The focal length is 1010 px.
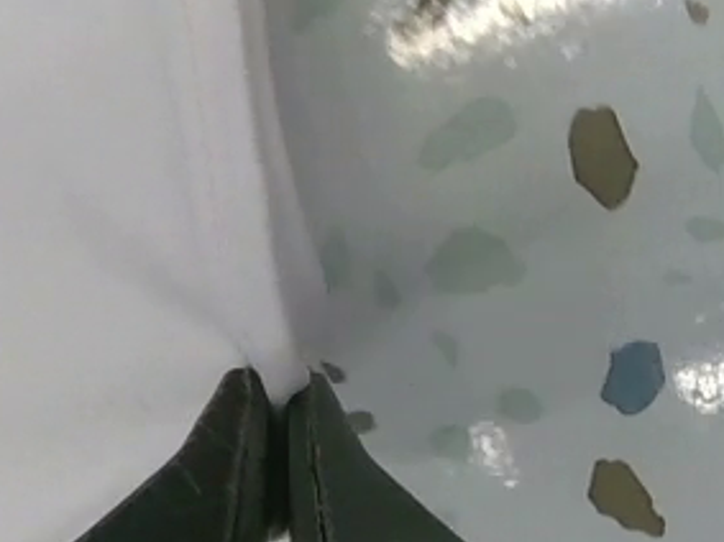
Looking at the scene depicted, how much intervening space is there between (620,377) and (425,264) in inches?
1.81

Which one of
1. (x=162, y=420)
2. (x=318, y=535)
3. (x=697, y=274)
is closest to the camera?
(x=318, y=535)

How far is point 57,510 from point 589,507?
0.12 metres

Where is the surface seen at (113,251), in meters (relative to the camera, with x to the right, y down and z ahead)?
(-0.057, -0.004, 0.228)

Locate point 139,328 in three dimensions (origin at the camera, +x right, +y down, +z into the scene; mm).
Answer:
(-52, 13, 230)

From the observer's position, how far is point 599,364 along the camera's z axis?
21.1cm

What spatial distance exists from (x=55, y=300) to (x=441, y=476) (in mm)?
98

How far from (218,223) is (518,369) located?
7.1 cm

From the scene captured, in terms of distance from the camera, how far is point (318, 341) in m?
0.22

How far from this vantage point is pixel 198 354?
228 millimetres

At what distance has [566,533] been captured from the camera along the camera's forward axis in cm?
21.7

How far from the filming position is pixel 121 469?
23.6cm

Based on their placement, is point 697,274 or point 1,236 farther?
point 1,236

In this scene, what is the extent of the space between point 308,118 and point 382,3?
0.03 metres

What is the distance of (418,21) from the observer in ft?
0.68

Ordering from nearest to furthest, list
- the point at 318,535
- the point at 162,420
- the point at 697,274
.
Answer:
the point at 318,535 → the point at 697,274 → the point at 162,420

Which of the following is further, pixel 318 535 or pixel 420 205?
pixel 420 205

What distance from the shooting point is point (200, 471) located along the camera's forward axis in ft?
0.33

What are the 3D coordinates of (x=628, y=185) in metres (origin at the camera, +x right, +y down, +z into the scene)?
(0.053, -0.017, 0.205)

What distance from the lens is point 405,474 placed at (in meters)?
0.22

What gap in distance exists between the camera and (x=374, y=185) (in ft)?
0.70

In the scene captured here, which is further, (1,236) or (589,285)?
(1,236)

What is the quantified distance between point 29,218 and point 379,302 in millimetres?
85
